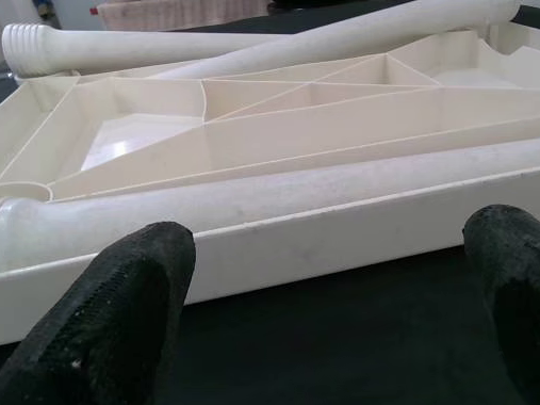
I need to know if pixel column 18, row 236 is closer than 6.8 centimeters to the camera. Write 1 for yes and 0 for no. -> 0
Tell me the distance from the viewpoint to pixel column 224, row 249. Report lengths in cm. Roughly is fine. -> About 16 centimeters
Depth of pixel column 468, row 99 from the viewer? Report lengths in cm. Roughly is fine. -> About 28 centimeters
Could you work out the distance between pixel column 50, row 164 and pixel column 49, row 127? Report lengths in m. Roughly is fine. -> About 0.04 meters
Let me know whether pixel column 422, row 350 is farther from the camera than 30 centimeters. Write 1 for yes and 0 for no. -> 0
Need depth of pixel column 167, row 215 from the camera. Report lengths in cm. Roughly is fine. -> About 17 centimeters
